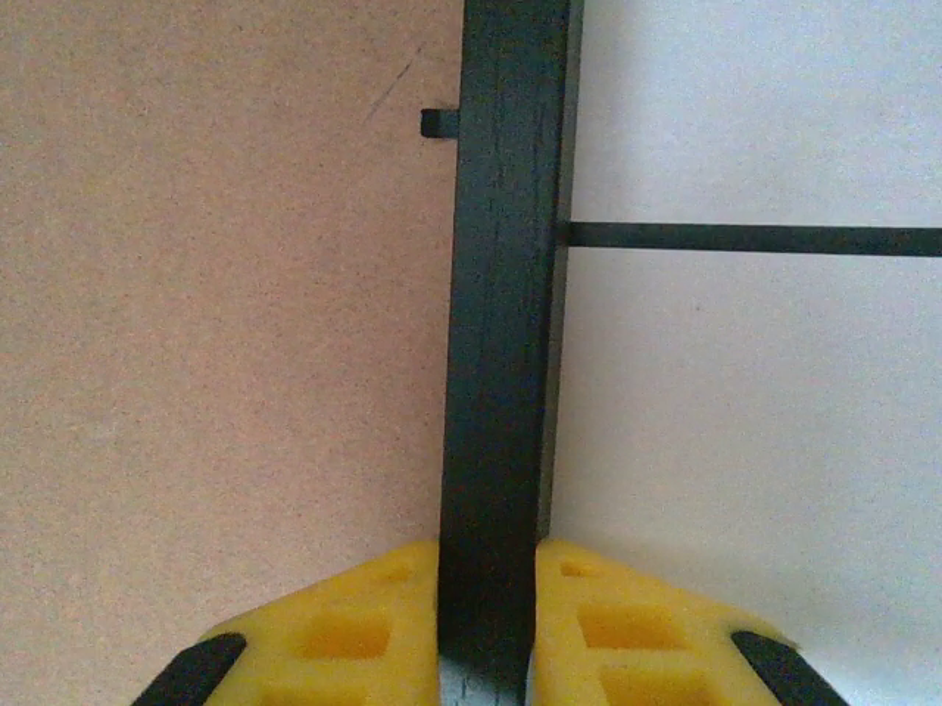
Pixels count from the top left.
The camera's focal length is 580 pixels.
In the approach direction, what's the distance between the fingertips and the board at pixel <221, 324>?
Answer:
3.4 cm from the fingertips.
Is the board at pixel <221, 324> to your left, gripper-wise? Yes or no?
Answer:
Yes
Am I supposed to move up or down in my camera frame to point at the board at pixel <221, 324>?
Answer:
Go up to aim at the board at pixel <221, 324>.
